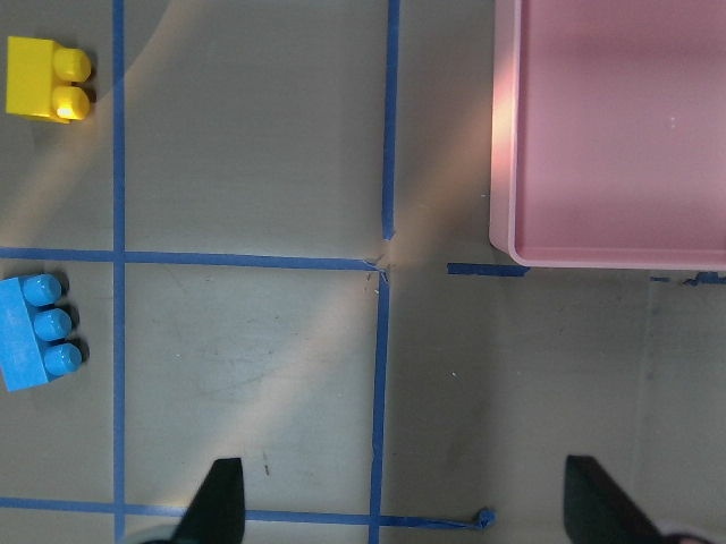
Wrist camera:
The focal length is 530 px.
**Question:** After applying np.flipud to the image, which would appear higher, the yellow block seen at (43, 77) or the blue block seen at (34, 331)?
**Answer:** the blue block

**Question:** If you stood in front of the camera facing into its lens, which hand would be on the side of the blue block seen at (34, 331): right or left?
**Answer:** right

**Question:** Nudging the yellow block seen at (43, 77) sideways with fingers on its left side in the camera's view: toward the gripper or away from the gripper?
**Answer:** toward the gripper

